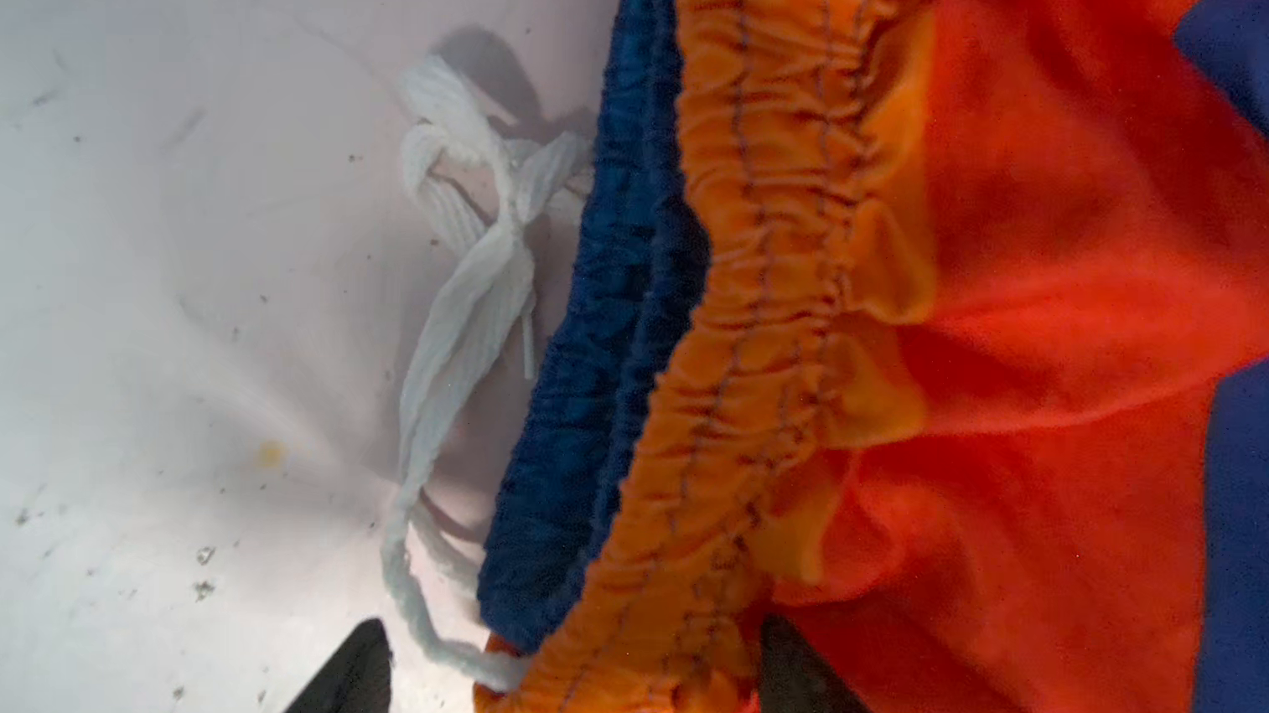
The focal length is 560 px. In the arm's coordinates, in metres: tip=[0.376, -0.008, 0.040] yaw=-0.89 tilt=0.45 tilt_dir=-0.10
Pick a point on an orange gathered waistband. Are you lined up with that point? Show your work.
Orange gathered waistband: pixel (766, 221)
Where the gripper would land: (566, 632)
Offset right in the picture: about 0.025 m
Offset up in the picture: about 0.063 m
Picture right, in the arm's axes = (cos(yaw), sin(yaw)) = (cos(-0.89), sin(-0.89)) = (0.629, -0.777)
Picture up, in the arm's axes = (-sin(yaw), cos(yaw)) = (0.777, 0.629)
Move = offset right * picture right + offset up * picture up = 0.025 * (0.629, -0.777) + 0.063 * (0.777, 0.629) = (0.065, 0.020) m
New position = tip + move = (0.376, -0.008) + (0.065, 0.020) = (0.441, 0.012) m
Distance to move = sqrt(0.065^2 + 0.020^2) = 0.068 m
Lined up (within 0.02 m)? 0.068 >= 0.02, so no
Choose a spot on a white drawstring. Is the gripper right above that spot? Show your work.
White drawstring: pixel (473, 288)
Where the gripper would land: (566, 632)
Offset right in the picture: about -0.010 m
Offset up in the picture: about 0.050 m
Picture right, in the arm's axes = (cos(yaw), sin(yaw)) = (cos(-0.89), sin(-0.89)) = (0.629, -0.777)
Picture up, in the arm's axes = (-sin(yaw), cos(yaw)) = (0.777, 0.629)
Move = offset right * picture right + offset up * picture up = -0.010 * (0.629, -0.777) + 0.050 * (0.777, 0.629) = (0.033, 0.039) m
New position = tip + move = (0.376, -0.008) + (0.033, 0.039) = (0.409, 0.031) m
Distance to move = sqrt(0.033^2 + 0.039^2) = 0.051 m
Lined up (within 0.02 m)? 0.051 >= 0.02, so no
